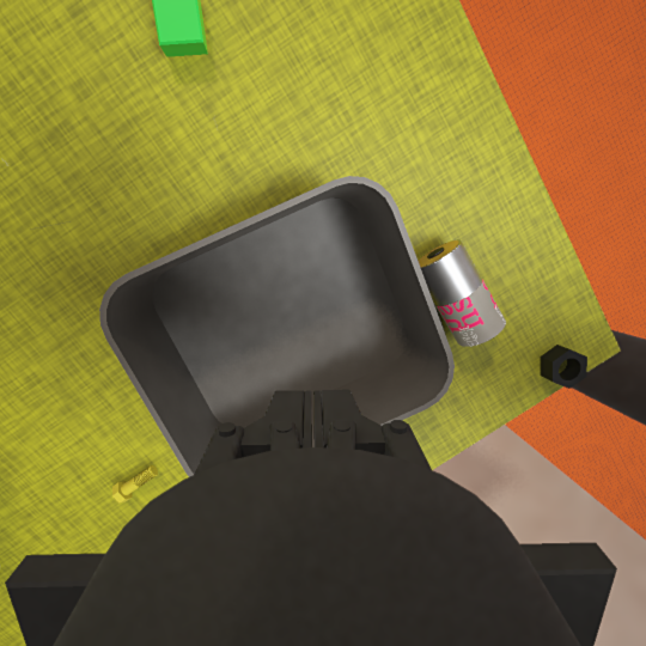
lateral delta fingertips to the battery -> Right by 0.09 meters.
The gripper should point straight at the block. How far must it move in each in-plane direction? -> Left by 0.07 meters; up by 0.15 meters.
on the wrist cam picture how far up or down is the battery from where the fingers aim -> Up by 0.01 meters.
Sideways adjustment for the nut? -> Right by 0.19 meters.
